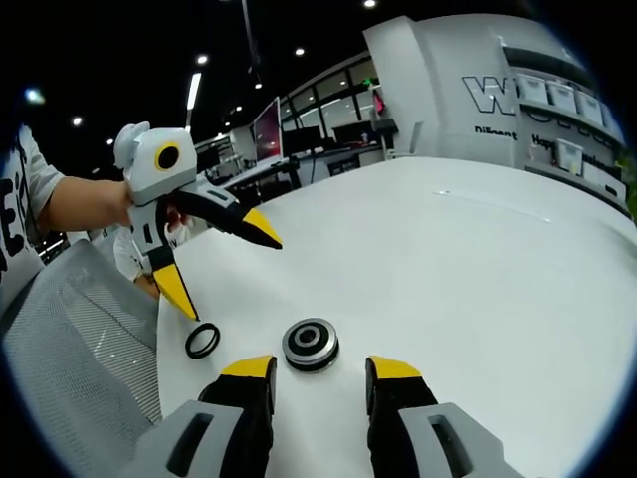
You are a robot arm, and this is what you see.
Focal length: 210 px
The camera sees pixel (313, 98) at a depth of 3643mm.
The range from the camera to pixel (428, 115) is 1662mm.
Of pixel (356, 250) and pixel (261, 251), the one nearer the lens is pixel (356, 250).
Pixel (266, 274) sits 272mm from the camera.
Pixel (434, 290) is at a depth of 180mm.
